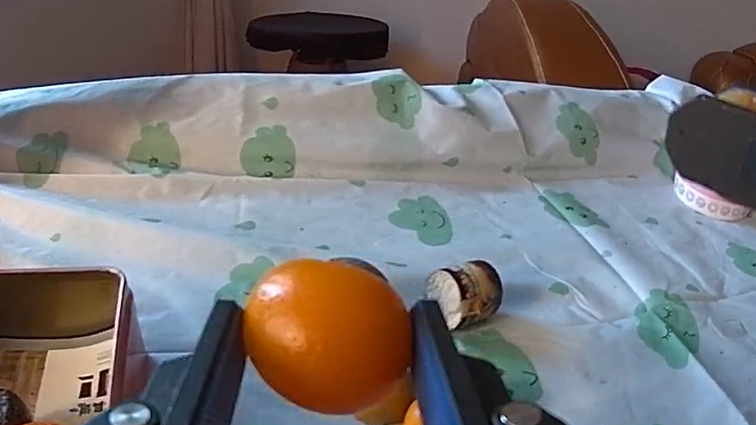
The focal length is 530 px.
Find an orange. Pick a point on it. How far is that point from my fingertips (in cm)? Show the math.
Where the fingertips would meet: pixel (324, 319), depth ≈ 13.1 cm
Orange: pixel (328, 336), depth ≈ 10.3 cm
Ahead = object depth − fingertip depth = 10.3 − 13.1 = -2.8 cm
Right of the fingertips ≈ 0.1 cm
Down from the fingertips ≈ -0.4 cm
Total distance = √(ahead² + right² + down²) = √((-2.8)² + 0.1² + (-0.4)²) = 2.8 cm
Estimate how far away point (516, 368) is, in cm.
23.8
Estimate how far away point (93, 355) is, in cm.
22.6
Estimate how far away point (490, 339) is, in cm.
26.0
